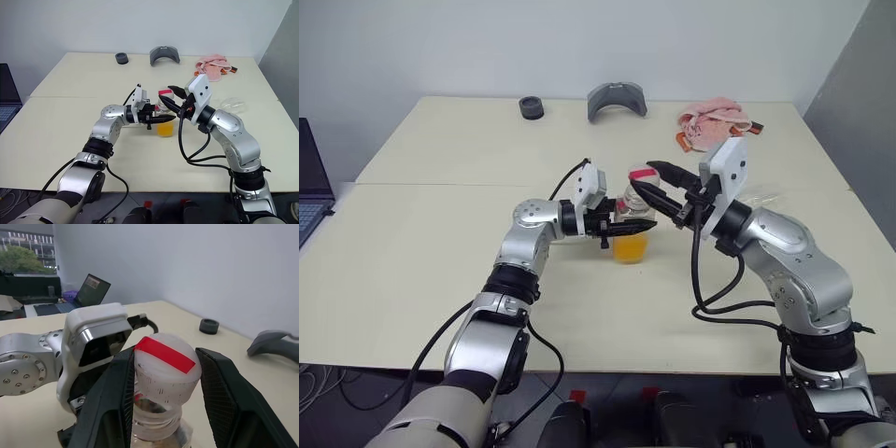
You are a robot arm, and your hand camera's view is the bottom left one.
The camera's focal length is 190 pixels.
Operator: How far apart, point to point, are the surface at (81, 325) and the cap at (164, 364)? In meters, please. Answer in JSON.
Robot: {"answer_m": 0.072}
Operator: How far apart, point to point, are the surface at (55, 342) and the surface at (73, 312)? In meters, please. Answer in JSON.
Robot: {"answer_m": 0.090}
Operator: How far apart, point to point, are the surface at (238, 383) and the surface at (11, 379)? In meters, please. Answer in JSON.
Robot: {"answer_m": 0.207}
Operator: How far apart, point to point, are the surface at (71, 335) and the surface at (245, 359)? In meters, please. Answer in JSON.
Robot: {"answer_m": 0.497}
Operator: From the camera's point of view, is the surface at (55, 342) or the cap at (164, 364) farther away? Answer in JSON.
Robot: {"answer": "surface at (55, 342)"}
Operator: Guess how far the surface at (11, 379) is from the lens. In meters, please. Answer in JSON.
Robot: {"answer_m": 0.182}
